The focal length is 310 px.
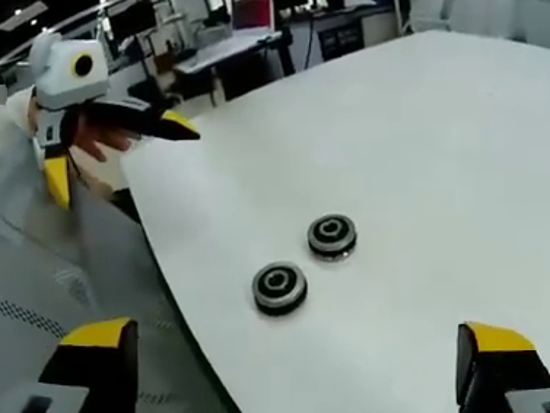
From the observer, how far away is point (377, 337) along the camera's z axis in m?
0.199

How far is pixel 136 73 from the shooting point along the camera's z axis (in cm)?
296.2

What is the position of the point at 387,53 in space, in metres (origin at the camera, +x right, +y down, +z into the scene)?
(0.325, -0.443, 0.776)

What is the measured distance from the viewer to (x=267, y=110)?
589 mm

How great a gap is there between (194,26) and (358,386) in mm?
4496

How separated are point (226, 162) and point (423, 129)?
295 millimetres

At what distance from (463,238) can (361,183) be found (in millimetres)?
136

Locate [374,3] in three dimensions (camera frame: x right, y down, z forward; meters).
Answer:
(0.800, -1.660, 2.044)

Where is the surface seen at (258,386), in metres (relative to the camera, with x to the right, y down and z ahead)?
(-0.013, 0.127, 0.192)

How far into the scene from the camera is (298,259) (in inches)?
10.92

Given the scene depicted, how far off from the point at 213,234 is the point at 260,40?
0.557 m

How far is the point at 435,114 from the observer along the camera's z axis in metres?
0.423

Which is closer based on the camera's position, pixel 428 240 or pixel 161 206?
pixel 428 240

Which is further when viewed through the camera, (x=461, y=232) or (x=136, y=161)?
(x=136, y=161)

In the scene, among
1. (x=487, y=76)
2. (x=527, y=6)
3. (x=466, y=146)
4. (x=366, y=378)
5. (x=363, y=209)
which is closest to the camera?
(x=366, y=378)

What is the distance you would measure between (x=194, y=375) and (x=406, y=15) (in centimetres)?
267.2

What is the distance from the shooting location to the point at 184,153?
52.2 centimetres

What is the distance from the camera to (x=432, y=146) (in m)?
0.359

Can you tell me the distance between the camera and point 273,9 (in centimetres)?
63.2

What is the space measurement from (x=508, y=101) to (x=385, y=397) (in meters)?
0.516

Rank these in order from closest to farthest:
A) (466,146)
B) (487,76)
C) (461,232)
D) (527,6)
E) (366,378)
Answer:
(366,378)
(461,232)
(466,146)
(487,76)
(527,6)

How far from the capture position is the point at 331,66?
75.9 centimetres

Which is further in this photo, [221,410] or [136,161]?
[136,161]
